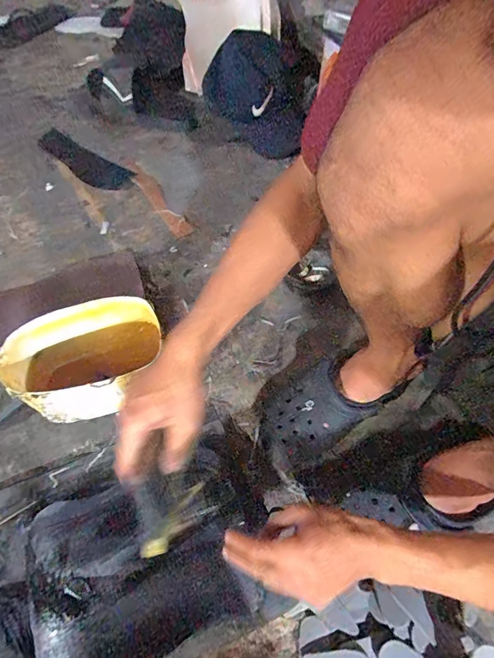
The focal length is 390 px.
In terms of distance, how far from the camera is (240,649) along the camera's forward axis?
45.9 centimetres

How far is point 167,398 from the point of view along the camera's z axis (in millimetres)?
376

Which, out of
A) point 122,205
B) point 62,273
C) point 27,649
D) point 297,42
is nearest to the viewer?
point 27,649

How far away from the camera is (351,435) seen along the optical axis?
1.748 feet

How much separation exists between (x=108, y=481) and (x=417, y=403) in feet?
1.381

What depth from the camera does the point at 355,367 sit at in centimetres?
53.1

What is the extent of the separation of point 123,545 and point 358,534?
0.277 m

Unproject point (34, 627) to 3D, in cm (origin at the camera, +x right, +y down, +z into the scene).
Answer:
(-23.5, 33.0, 43.2)

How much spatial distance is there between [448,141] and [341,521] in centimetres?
34.8

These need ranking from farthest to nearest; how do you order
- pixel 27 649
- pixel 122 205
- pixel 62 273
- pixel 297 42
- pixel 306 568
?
pixel 297 42 > pixel 122 205 > pixel 62 273 > pixel 27 649 > pixel 306 568

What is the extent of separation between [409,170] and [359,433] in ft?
1.340

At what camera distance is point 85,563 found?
0.455 metres

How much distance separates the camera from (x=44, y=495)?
51.7 cm

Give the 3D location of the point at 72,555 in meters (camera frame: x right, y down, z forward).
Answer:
(-0.205, 0.266, 0.460)

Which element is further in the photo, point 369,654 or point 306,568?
point 369,654

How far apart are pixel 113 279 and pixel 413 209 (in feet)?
1.873

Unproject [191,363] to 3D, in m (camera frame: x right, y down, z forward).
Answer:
(-0.056, 0.035, 0.391)

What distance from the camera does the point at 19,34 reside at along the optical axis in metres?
1.037

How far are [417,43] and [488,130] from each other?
61 millimetres

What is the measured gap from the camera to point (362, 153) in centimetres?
20.5

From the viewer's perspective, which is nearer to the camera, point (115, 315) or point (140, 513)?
point (140, 513)

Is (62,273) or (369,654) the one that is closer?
(369,654)

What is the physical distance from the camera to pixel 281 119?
0.818 metres
